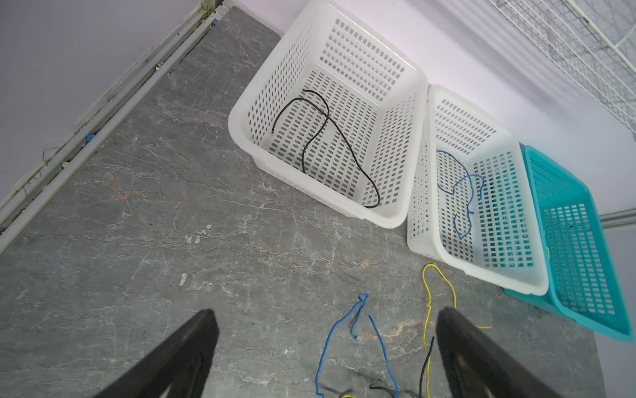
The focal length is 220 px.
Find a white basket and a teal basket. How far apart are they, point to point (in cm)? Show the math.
White basket: pixel (330, 57), depth ≈ 47.4 cm
Teal basket: pixel (584, 295), depth ≈ 51.8 cm
Difference across the image ≈ 76.7 cm
Depth difference = 51.8 - 47.4 = 4.4 cm
Straight-line distance = sqrt(difference across the image^2 + depth difference^2) = sqrt(76.7^2 + 4.4^2) = 76.8 cm
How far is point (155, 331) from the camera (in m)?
0.259
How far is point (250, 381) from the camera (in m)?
0.277
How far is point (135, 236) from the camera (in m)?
0.280
